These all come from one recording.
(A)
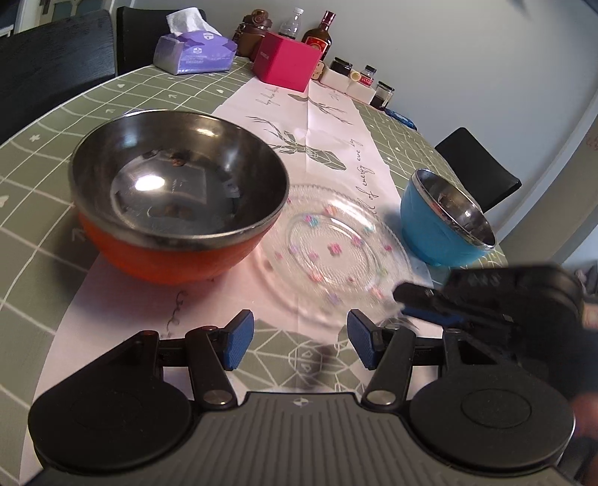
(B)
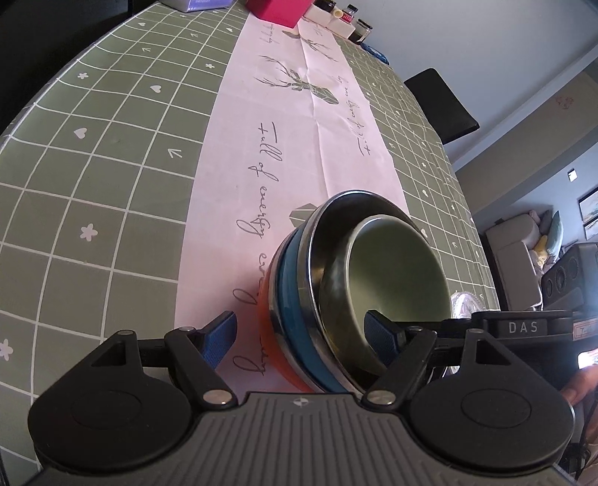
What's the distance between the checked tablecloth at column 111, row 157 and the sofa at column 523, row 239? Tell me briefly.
Best guess: 2956 mm.
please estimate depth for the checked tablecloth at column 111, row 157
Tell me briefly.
Looks like 191 mm.
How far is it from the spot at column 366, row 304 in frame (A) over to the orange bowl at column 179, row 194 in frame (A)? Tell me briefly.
It comes to 165 mm.
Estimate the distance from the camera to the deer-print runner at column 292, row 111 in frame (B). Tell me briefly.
Maybe 355 mm.
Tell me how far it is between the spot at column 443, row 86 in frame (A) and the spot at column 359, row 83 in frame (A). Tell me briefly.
About 372 mm apart.
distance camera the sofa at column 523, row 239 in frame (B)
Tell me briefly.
Looks like 2044 mm.
